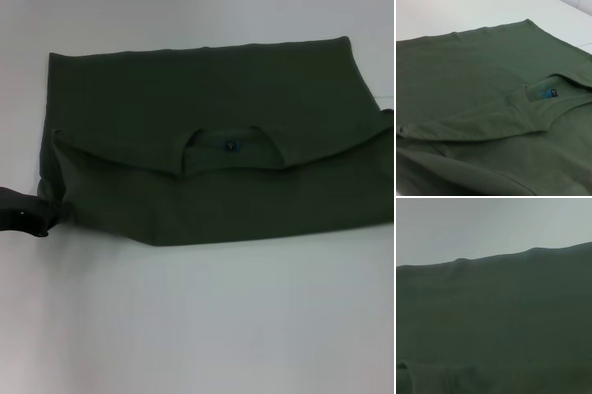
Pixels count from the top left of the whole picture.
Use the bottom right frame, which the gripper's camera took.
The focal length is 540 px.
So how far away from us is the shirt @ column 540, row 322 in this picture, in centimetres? I'd estimate 43.6 centimetres.
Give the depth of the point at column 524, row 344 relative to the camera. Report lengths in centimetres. Approximately 41.0 centimetres.
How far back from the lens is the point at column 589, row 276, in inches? Somewhere near 19.2 inches.
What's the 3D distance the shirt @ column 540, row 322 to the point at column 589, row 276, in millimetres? My estimate is 83 millimetres.
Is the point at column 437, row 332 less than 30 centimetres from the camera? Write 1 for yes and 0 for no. 0
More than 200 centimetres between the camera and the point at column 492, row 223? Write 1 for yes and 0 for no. 0
